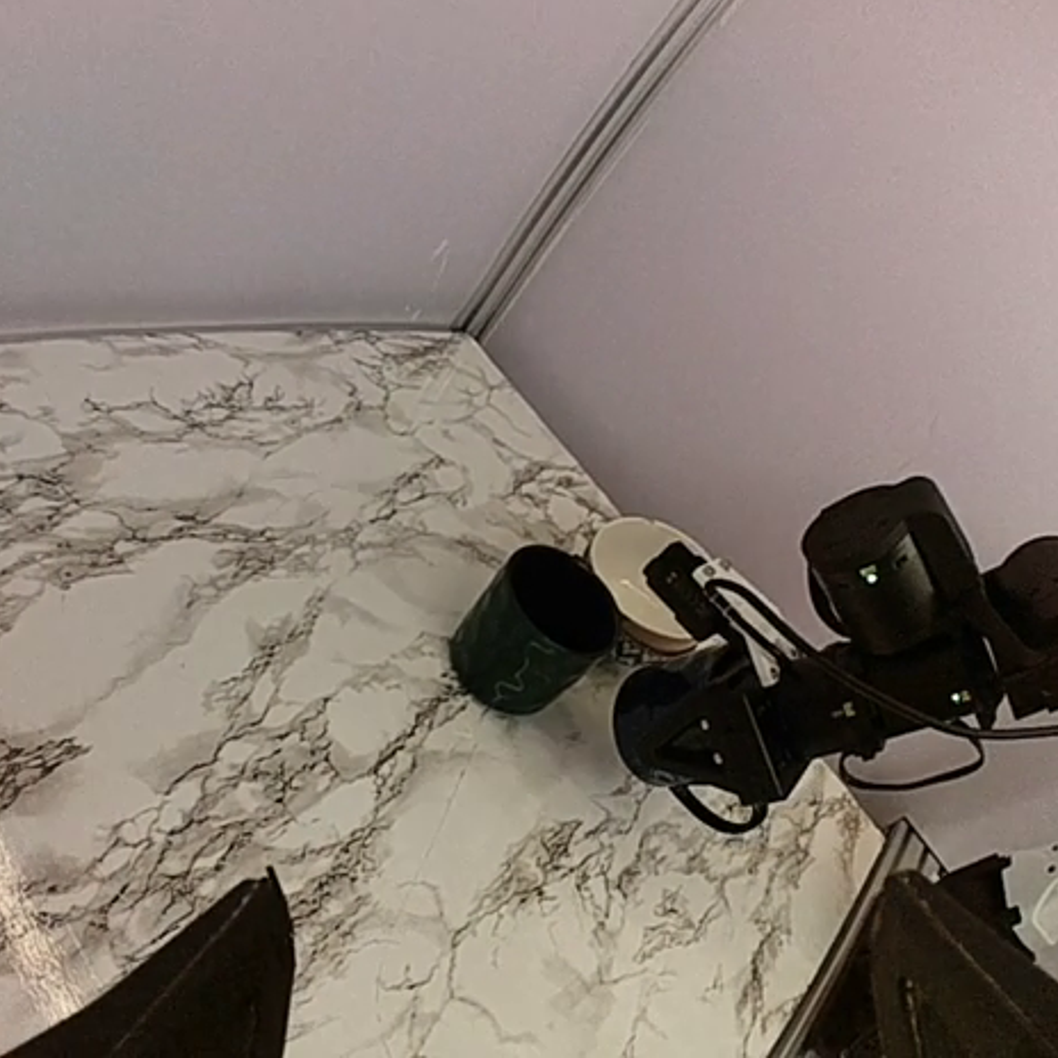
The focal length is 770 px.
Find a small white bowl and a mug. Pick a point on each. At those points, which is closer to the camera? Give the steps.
Small white bowl: at (628, 543), depth ≈ 61.7 cm
Mug: at (571, 612), depth ≈ 53.8 cm
Comparison: 53.8 < 61.7
Answer: mug
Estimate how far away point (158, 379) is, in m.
0.522
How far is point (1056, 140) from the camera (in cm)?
51.1
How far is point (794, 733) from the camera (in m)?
0.380
